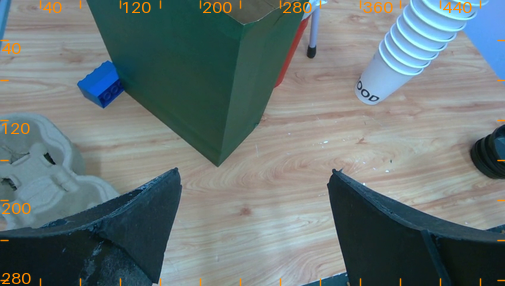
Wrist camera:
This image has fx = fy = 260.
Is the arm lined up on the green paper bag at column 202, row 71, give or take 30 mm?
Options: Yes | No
No

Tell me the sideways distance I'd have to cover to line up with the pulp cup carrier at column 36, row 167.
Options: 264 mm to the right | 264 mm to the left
264 mm to the left

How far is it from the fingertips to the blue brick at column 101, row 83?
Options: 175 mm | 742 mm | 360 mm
360 mm

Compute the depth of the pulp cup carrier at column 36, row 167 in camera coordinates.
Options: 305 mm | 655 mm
305 mm

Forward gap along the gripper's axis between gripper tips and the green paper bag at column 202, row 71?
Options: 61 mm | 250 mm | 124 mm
124 mm

